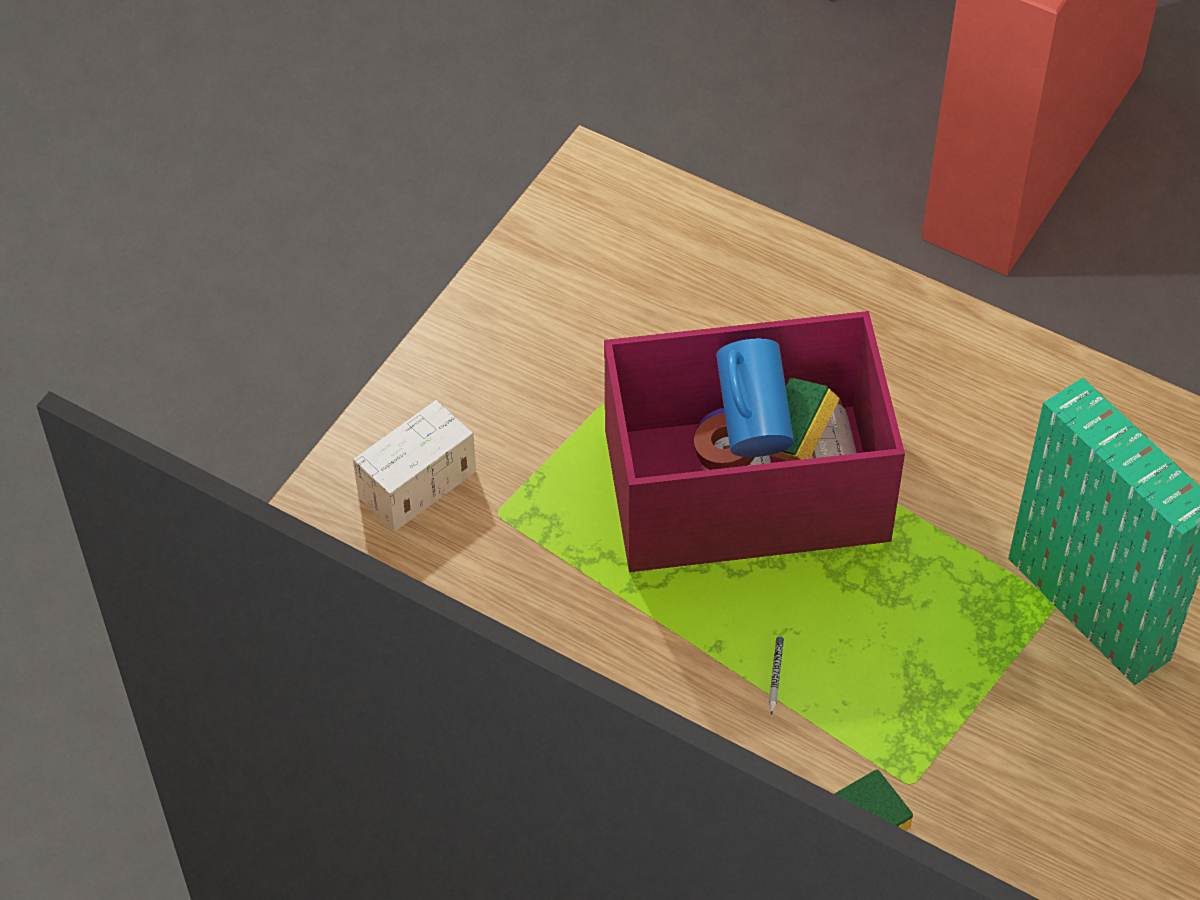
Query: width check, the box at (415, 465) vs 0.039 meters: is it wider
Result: Yep.
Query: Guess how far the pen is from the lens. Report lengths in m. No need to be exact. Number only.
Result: 2.7
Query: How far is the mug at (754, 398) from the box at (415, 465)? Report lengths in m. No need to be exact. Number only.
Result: 0.4
